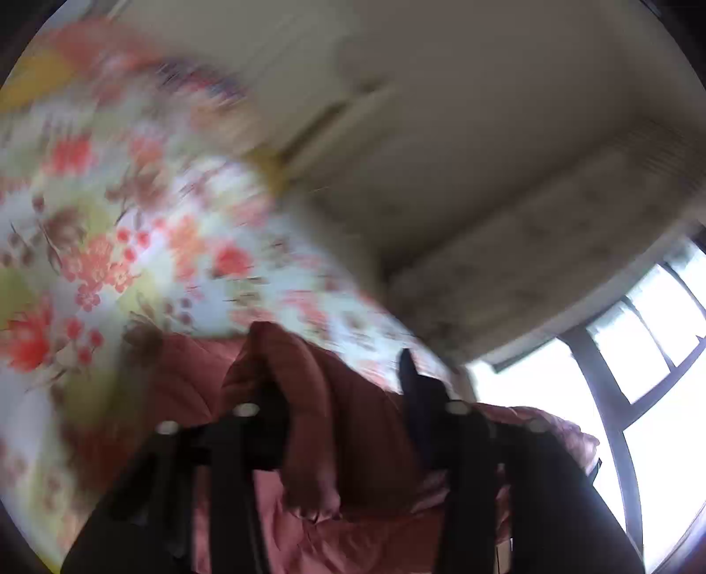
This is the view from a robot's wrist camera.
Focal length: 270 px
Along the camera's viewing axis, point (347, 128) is 96 cm out.
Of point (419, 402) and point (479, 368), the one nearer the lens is point (419, 402).
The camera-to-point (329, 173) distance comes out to 111 cm.
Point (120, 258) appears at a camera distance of 18 cm.
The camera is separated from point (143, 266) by 21 cm.
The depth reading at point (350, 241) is 115 cm.
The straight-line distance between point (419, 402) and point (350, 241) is 109 cm.
